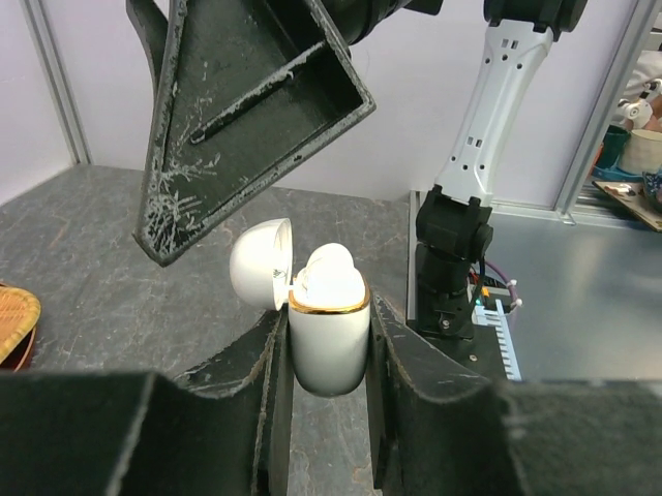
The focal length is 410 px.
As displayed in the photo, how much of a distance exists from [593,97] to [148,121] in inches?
32.91

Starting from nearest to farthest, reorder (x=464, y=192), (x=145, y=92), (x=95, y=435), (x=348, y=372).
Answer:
1. (x=95, y=435)
2. (x=348, y=372)
3. (x=464, y=192)
4. (x=145, y=92)

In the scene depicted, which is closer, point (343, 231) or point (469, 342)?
point (469, 342)

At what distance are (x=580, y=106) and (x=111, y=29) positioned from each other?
2.803 ft

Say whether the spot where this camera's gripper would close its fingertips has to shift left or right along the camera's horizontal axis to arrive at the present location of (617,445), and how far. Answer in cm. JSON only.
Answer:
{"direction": "right", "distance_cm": 2.3}

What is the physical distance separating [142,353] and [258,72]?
16.52 inches

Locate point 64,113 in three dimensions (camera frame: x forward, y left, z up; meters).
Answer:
(0.829, 0.563, 0.283)

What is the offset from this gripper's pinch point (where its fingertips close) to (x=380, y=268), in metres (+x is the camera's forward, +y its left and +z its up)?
(0.459, -0.066, -0.009)

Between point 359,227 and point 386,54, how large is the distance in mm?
303

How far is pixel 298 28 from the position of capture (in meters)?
0.117

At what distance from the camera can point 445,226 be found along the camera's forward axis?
477 millimetres

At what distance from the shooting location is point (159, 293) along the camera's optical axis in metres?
0.534

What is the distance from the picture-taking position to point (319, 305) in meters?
0.103

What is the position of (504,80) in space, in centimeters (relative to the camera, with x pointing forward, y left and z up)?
(41.9, -17.5, 17.7)

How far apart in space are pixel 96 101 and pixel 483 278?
0.819 metres

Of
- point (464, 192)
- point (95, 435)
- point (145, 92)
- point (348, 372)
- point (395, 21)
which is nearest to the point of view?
point (95, 435)

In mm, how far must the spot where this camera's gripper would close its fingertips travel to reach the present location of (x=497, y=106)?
370

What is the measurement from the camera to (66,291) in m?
0.525

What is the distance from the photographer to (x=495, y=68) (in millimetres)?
421

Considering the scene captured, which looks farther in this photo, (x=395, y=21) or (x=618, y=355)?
(x=395, y=21)

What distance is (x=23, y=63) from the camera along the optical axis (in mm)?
736

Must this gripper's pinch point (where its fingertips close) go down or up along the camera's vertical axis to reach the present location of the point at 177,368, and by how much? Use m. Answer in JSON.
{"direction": "down", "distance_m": 0.110}

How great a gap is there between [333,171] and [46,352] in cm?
56.4

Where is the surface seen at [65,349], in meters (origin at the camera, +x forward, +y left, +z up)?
(0.448, 0.303, -0.112)

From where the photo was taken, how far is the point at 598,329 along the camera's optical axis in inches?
20.62

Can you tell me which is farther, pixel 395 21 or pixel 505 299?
pixel 395 21

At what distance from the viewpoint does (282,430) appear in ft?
0.312
